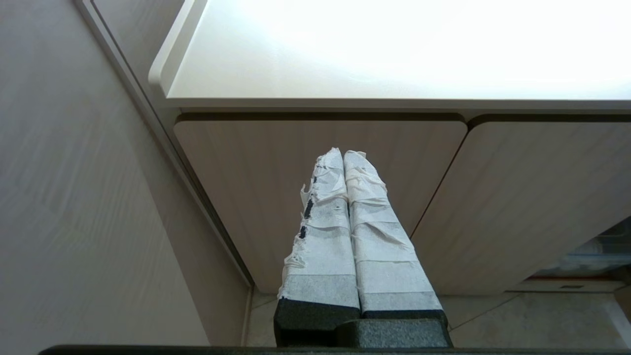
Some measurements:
point x=448, y=247 camera distance = 77 centimetres
Euclidean distance the shut cabinet doors at pixel x=269, y=177 to point x=428, y=105 = 27 centimetres
Distance (point x=74, y=127, point x=39, y=27) = 10 centimetres
the shut cabinet doors at pixel x=269, y=177 depth (from camera) = 54 centimetres
point x=74, y=127 observed depth = 34 centimetres
far object point x=590, y=302 vs point x=607, y=171 = point x=590, y=302
